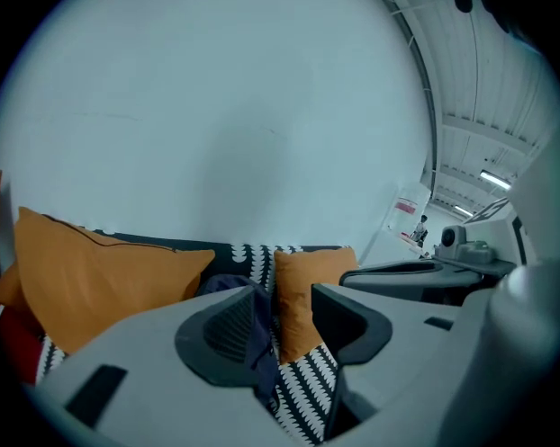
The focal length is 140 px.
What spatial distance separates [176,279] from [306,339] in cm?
43.0

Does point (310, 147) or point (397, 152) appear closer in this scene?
point (310, 147)

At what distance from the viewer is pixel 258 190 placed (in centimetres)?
42.0

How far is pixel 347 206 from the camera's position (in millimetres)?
702

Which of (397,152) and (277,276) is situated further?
(397,152)

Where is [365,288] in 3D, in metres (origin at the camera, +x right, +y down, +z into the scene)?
(0.064, 0.050, 0.088)

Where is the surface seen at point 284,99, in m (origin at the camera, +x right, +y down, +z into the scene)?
(0.014, -0.374, 0.322)

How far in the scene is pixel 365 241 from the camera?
107.5 centimetres

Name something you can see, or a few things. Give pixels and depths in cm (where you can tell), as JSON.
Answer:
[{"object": "dark blue strap", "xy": [258, 346]}, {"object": "backpack", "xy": [228, 282], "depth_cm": 25.9}]

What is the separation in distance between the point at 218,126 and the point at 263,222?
32.8 centimetres

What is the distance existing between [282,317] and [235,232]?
0.34 m

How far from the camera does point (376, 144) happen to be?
0.62 m

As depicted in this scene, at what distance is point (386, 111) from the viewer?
1.830 feet

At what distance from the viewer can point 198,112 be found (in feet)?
0.80

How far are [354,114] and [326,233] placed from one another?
23.57 inches

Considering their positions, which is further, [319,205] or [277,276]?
[319,205]

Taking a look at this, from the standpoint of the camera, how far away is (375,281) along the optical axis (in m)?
0.08

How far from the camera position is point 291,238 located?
23.09 inches
